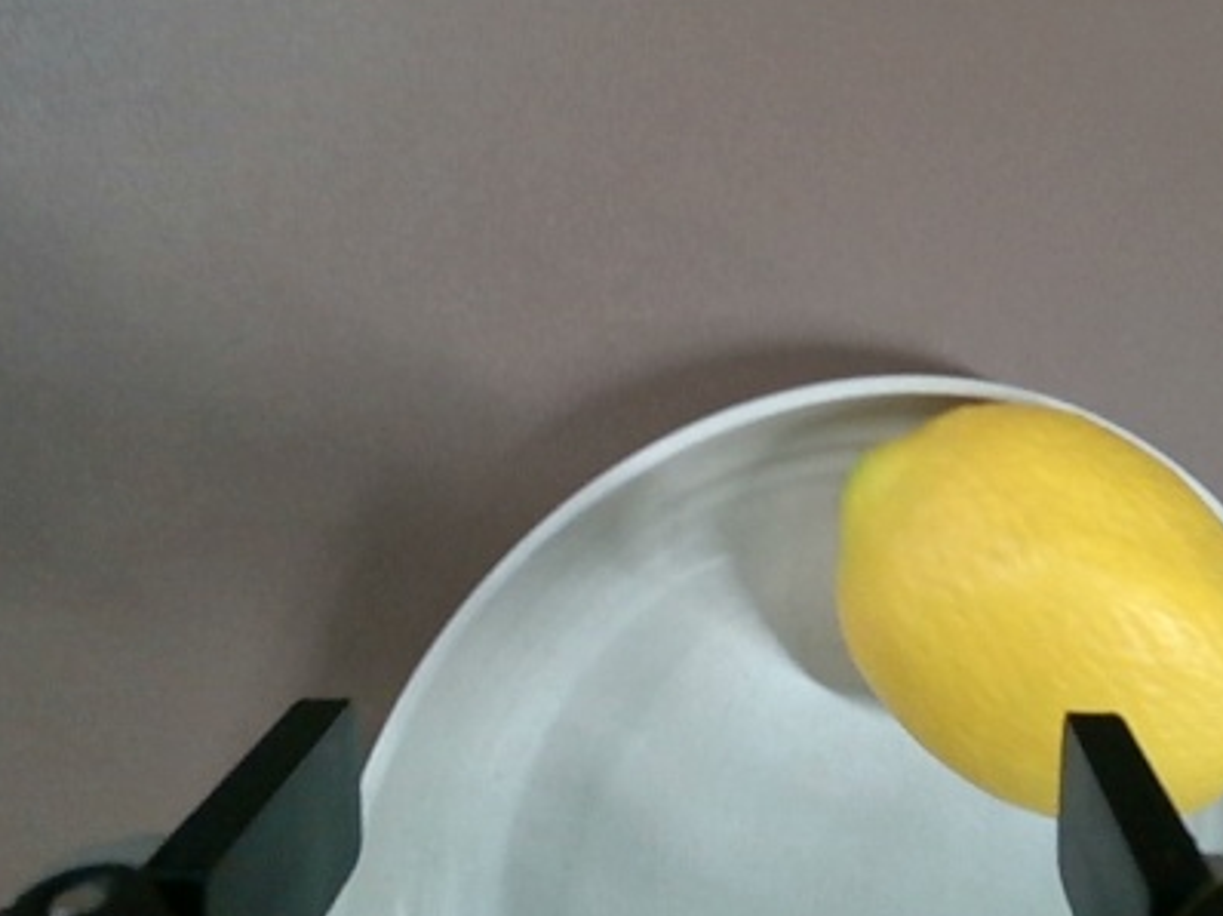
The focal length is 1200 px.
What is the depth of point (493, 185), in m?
0.215
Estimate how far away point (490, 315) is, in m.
0.215
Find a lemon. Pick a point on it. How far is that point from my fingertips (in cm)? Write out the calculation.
Where the fingertips would meet: pixel (712, 768), depth ≈ 16.4 cm
Lemon: pixel (1055, 607), depth ≈ 18.0 cm
Forward = object depth − fingertip depth = 18.0 − 16.4 = 1.6 cm
Right of the fingertips ≈ 5.1 cm
Down from the fingertips ≈ -1.8 cm
Distance = √(forward² + right² + down²) = √(1.6² + 5.1² + (-1.8)²) = 5.6 cm
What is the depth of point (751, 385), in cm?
22.9
